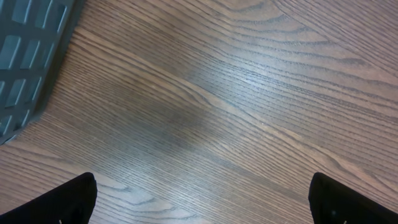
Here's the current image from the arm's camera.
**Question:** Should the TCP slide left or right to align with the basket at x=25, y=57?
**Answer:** left

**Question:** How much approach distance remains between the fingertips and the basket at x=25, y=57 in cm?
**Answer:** 9.2

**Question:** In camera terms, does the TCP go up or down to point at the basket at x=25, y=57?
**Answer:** up

